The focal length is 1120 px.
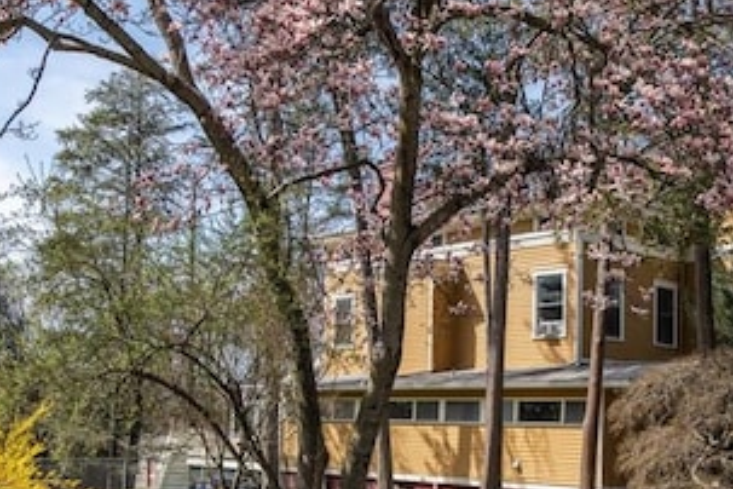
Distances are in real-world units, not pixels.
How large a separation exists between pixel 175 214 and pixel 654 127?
16.4 feet

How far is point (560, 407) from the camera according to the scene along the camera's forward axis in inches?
988

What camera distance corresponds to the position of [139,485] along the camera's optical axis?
4512cm

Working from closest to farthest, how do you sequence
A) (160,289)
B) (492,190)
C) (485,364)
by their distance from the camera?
(160,289) → (492,190) → (485,364)

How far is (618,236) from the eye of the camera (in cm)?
1383

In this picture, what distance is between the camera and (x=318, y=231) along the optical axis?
45.2 ft

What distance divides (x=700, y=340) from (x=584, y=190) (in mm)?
13983

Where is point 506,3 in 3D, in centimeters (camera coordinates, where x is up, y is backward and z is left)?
(222, -1056, -131)

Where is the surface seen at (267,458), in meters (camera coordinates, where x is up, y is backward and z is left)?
(-2.02, -10.50, 0.94)

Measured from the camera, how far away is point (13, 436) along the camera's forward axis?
13.9 meters

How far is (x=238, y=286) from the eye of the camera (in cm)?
987

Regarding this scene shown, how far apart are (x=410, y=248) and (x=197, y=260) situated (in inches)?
83.9

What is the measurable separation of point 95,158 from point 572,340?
15.1 meters

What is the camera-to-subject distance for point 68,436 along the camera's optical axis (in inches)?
437

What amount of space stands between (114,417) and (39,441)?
5.50 metres

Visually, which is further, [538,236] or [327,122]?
[538,236]

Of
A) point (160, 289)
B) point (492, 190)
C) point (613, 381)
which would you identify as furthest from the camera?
point (613, 381)

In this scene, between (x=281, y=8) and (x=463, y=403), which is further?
(x=463, y=403)

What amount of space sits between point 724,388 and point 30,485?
12421mm

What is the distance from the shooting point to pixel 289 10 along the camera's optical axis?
980 cm

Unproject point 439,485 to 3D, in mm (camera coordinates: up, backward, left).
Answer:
(-6017, -27505, -1809)

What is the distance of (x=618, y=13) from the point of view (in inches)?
404

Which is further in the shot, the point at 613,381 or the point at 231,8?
the point at 613,381
